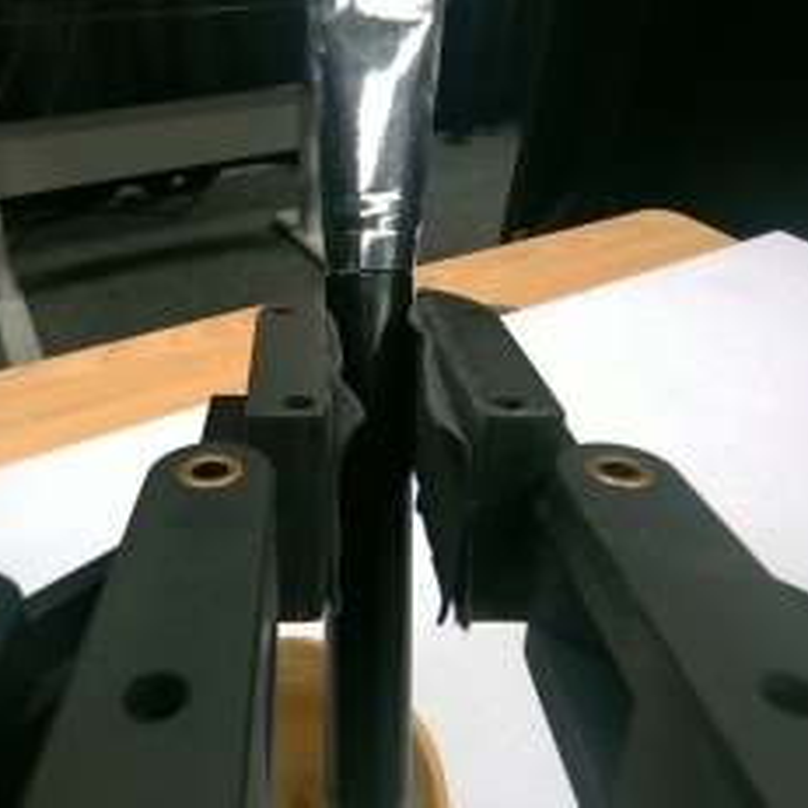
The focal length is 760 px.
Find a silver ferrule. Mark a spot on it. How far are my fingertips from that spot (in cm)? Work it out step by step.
Where the fingertips would meet: at (385, 402), depth ≈ 11.2 cm
Silver ferrule: at (376, 5), depth ≈ 9.0 cm
Forward = object depth − fingertip depth = 9.0 − 11.2 = -2.2 cm
Right of the fingertips ≈ -0.3 cm
Down from the fingertips ≈ -4.8 cm
Straight-line distance = √(forward² + right² + down²) = √((-2.2)² + (-0.3)² + (-4.8)²) = 5.3 cm
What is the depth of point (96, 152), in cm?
161.2
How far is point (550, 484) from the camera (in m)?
0.076
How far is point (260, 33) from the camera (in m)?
1.822
